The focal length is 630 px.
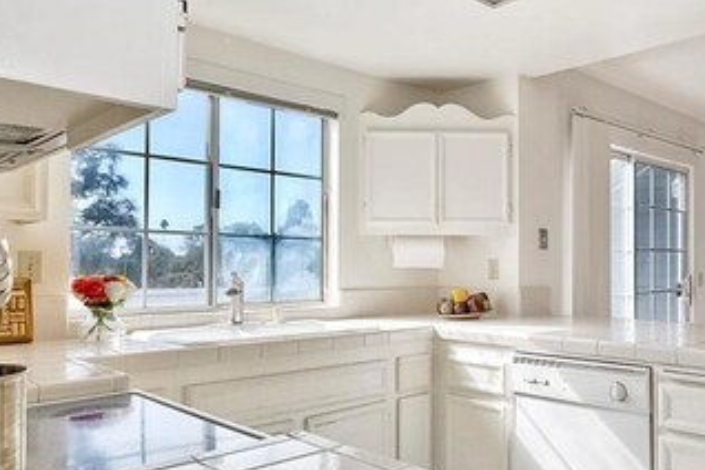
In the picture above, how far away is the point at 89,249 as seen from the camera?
2.77 m

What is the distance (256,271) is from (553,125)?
5.89 ft

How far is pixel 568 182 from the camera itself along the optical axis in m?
3.48

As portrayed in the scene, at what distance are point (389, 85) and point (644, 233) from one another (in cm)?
208

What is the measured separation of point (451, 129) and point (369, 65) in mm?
533

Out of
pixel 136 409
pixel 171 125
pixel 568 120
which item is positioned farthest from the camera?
pixel 568 120

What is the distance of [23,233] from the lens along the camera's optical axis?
99.2 inches

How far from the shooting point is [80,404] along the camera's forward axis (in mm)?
1481

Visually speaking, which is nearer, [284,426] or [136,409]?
[136,409]

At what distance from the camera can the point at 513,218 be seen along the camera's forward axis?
10.6 feet

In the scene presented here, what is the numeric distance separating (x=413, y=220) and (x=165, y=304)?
4.04ft

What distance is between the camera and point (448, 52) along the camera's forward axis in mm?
3077

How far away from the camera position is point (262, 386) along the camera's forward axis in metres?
2.43

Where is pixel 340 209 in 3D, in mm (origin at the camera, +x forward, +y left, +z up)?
(3374, 36, 129)

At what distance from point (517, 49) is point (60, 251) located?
2.11 meters

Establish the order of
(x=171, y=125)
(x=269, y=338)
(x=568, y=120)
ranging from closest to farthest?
(x=269, y=338) → (x=171, y=125) → (x=568, y=120)

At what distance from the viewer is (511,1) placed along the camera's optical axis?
246 cm

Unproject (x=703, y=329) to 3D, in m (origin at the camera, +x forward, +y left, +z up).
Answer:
(2.43, -1.50, -0.40)

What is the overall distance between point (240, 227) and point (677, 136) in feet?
10.7

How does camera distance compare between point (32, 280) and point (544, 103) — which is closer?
point (32, 280)

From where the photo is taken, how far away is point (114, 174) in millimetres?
2842

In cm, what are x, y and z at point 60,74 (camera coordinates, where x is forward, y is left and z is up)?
(67, 27, 15)
